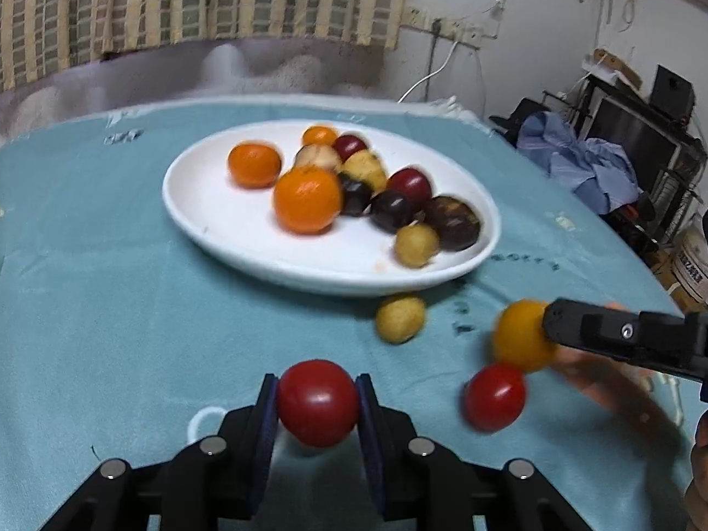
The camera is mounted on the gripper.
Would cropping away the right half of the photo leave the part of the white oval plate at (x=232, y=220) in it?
Yes.
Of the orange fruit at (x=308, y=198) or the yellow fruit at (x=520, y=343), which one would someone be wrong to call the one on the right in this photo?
The orange fruit.
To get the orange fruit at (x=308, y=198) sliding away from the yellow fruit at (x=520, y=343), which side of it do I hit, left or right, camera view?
Right.
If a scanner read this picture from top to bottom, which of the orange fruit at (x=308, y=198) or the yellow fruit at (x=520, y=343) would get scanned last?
The yellow fruit.
